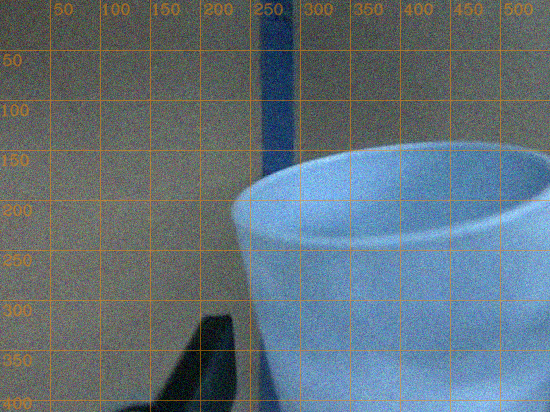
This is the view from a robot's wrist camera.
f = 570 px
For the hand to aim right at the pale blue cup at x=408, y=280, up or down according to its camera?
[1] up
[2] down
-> 1
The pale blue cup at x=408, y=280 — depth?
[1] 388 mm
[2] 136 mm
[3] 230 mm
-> 2
